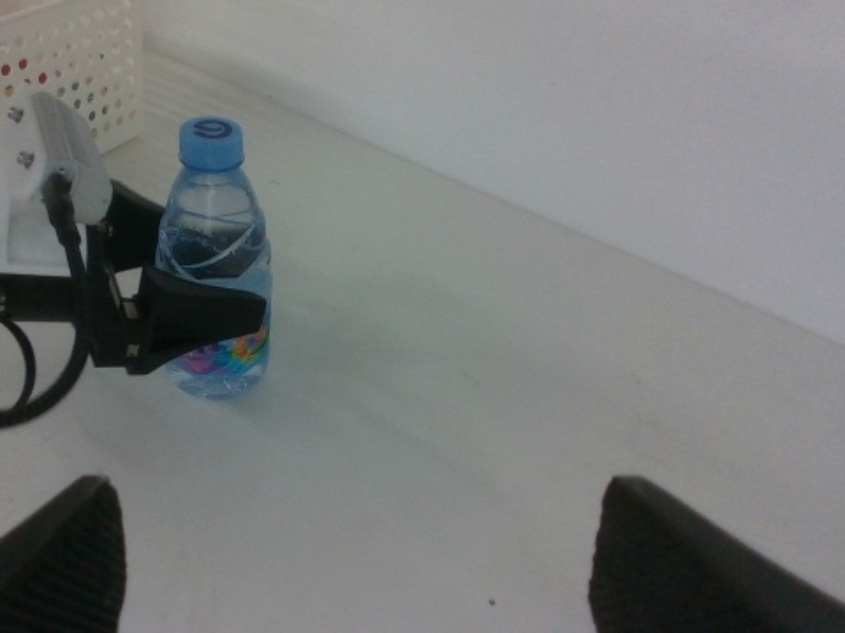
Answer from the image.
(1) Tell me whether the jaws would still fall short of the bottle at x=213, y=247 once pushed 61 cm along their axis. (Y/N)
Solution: N
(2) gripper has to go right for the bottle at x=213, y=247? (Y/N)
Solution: N
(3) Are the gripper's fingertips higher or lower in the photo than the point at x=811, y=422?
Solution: lower
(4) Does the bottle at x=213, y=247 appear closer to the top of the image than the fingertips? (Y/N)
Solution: Y
